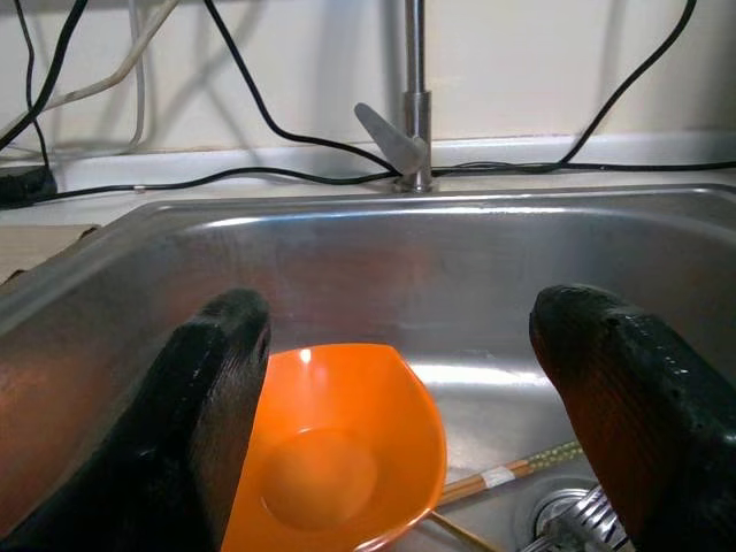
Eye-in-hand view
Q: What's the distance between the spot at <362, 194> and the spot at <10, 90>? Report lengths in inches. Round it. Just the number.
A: 15
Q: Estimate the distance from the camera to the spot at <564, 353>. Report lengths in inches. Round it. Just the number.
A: 3
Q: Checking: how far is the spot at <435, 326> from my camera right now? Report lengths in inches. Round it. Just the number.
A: 18
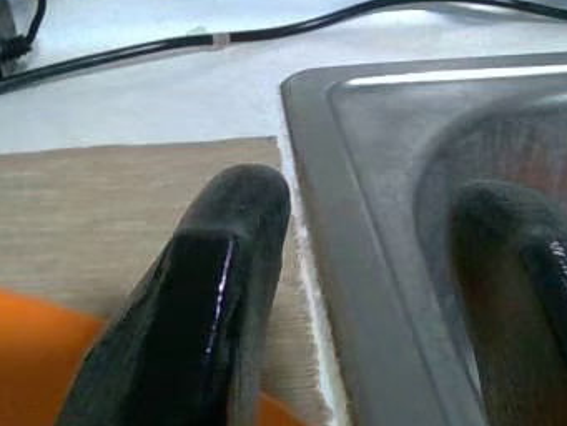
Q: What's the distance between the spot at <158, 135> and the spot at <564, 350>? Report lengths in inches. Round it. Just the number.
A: 10
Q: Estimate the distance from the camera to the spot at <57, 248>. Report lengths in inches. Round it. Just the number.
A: 9
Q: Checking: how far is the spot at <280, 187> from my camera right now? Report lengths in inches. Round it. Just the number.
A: 4
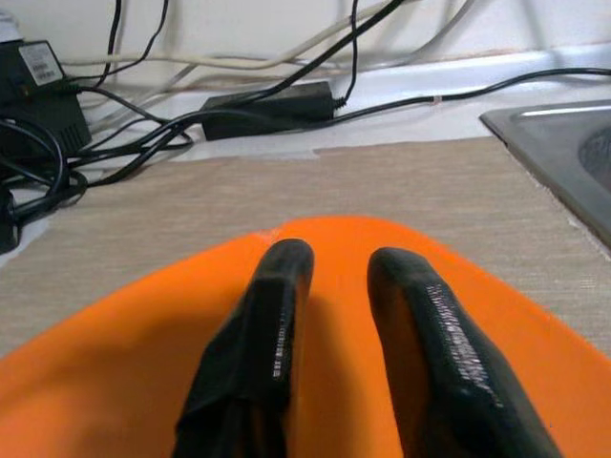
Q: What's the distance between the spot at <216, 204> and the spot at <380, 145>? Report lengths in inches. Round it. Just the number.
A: 6
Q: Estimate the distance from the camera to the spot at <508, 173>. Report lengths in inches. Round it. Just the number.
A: 10
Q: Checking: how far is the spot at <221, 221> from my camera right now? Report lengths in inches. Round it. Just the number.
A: 10
